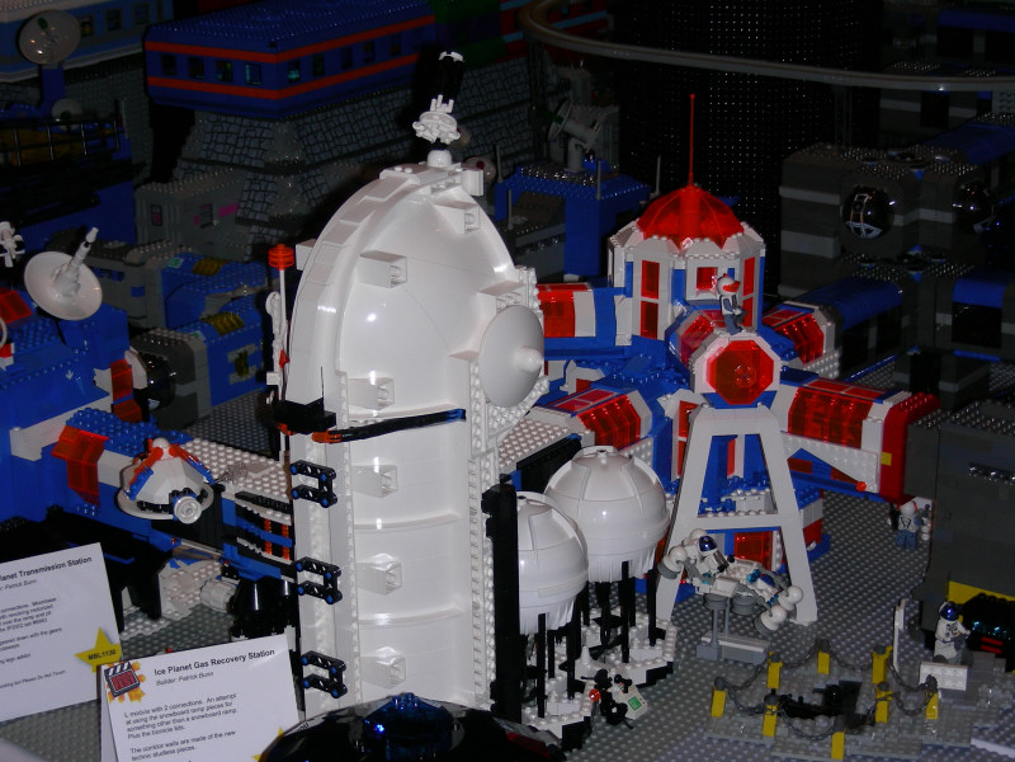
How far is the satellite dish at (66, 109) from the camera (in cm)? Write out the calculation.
Opposite edges: (50, 111), (82, 110)
Real size: about 3.3 cm
Size in the image = sqrt((82 - 50)^2 + (111 - 110)^2) = 32 px
Focal length: about 2320 px
Distance from the camera = focal length * real size / size in the image = 2320 * 3.3 / 32 = 239.2 cm
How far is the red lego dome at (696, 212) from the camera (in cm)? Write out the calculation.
Opposite edges: (636, 224), (741, 223)
Real size: about 8.3 cm
Size in the image = sqrt((741 - 636)^2 + (224 - 223)^2) = 105 px
Distance from the camera = focal length * real size / size in the image = 2320 * 8.3 / 105 = 183.4 cm
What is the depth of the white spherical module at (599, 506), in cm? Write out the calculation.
Opposite edges: (579, 450), (643, 576)
Real size: about 10.0 cm
Size in the image = sqrt((643 - 579)^2 + (576 - 450)^2) = 141 px
Distance from the camera = focal length * real size / size in the image = 2320 * 10.0 / 141 = 164.5 cm
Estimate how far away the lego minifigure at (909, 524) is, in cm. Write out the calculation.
Opposite edges: (908, 500), (913, 549)
Real size: about 4.0 cm
Size in the image = sqrt((913 - 908)^2 + (549 - 500)^2) = 49 px
Distance from the camera = focal length * real size / size in the image = 2320 * 4.0 / 49 = 189.4 cm
